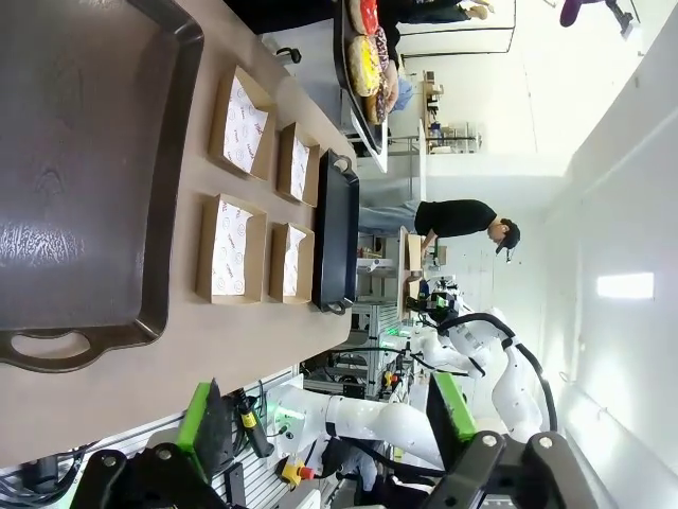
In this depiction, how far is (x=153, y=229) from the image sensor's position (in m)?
0.39

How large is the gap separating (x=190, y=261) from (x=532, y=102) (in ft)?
17.29

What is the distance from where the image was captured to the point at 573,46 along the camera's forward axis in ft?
12.37

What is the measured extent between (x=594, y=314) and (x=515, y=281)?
5.429 ft

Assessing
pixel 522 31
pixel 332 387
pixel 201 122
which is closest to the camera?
pixel 201 122

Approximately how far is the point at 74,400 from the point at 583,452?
11.763 feet

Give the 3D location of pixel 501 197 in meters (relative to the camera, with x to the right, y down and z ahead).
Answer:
(1.971, -0.744, 4.329)

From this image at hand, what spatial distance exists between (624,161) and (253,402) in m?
2.90

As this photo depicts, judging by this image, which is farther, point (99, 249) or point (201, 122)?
point (201, 122)

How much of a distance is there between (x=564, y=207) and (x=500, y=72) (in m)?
2.33

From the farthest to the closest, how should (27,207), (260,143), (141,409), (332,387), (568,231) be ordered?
(568,231)
(332,387)
(260,143)
(141,409)
(27,207)

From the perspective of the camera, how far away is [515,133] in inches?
174.25

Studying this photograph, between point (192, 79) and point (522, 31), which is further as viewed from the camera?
point (522, 31)

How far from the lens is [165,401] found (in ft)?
1.36

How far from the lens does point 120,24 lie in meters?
0.31

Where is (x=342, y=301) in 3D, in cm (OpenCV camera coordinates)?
(1.1, 11.7, 105.3)

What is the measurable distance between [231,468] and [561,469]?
2.838ft

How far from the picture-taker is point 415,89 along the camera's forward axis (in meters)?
4.41

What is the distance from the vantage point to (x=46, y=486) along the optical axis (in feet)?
1.01

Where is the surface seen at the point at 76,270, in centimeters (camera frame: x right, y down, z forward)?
(-24.1, 1.1, 29.6)

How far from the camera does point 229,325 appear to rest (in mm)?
553

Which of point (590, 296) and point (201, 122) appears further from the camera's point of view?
point (590, 296)

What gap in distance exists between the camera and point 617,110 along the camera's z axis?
2.23 metres
